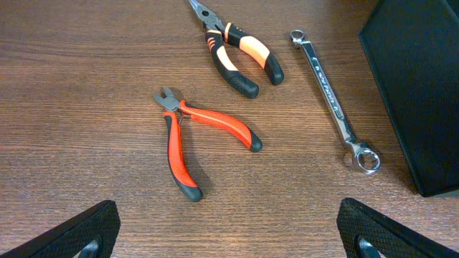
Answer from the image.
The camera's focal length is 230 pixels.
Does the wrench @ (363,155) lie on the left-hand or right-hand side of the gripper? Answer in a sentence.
Compared with the jaws, the wrench @ (363,155) is off to the right.
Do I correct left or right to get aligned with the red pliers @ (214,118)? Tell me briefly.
The red pliers @ (214,118) lies to the gripper's left.
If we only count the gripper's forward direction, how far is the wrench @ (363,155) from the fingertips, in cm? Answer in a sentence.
The remaining forward travel before the fingers are even with the wrench @ (363,155) is 9 cm.
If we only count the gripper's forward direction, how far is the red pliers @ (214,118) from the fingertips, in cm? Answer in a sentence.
Projected onto the approach axis, the distance from the fingertips to the red pliers @ (214,118) comes to 11 cm.
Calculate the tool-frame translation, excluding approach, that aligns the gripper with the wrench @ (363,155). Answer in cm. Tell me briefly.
Shift 11 cm right and 3 cm down.
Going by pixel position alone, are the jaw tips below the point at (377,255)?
No.
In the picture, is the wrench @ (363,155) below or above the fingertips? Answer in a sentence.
The wrench @ (363,155) appears above the fingertips in the picture.
